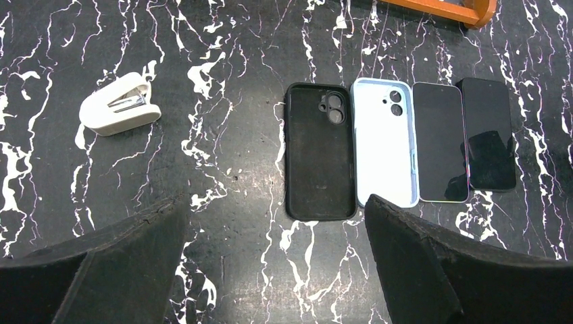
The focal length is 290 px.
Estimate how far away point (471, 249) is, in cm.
7.7
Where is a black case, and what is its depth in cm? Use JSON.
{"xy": [318, 152], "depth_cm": 32.2}
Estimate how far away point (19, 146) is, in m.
0.268
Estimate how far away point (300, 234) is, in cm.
30.5
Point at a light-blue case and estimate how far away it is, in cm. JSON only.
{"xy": [384, 152], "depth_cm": 33.6}
